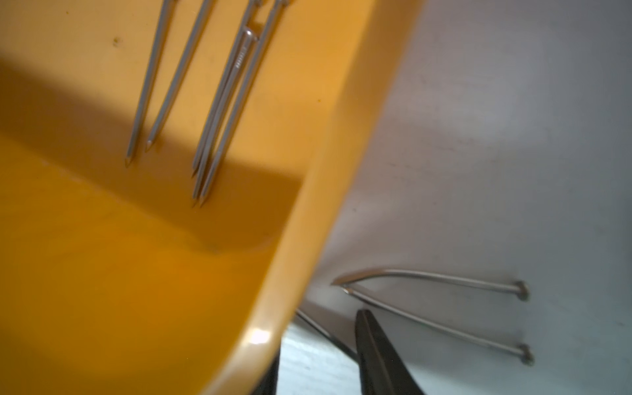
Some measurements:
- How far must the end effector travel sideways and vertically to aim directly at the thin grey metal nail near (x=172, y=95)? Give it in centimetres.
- 7 cm left, then 8 cm up.
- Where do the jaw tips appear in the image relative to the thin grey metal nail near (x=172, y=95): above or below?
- Below.
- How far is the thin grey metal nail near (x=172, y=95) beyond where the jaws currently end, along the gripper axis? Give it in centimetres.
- 5 cm.
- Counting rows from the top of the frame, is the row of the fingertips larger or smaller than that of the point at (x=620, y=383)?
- Smaller.
